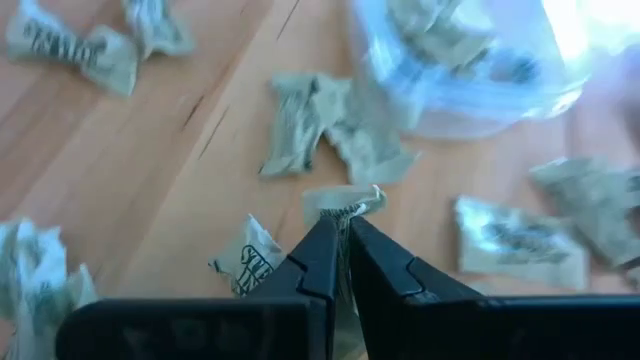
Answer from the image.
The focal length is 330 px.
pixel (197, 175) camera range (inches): 5.2
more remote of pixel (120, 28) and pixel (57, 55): pixel (120, 28)
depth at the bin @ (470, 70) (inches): 6.4
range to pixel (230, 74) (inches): 6.1
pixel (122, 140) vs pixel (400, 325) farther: pixel (122, 140)
